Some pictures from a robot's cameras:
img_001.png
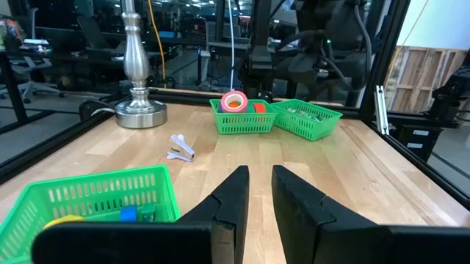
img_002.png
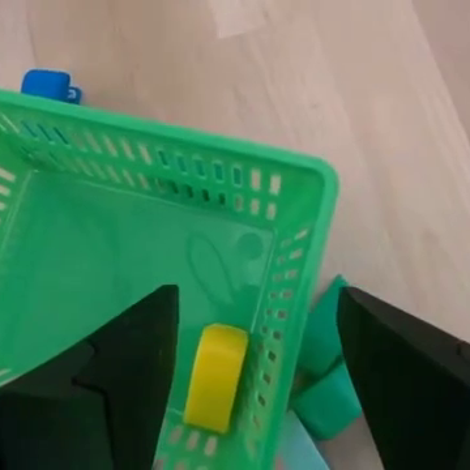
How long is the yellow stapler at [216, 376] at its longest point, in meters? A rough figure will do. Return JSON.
{"value_m": 0.04}
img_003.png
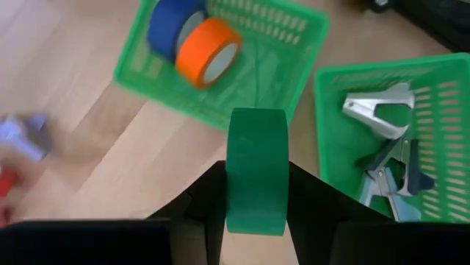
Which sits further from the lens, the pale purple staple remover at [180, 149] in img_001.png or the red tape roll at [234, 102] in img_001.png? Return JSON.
{"value": "red tape roll"}
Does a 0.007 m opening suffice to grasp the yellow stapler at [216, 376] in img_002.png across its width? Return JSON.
{"value": false}
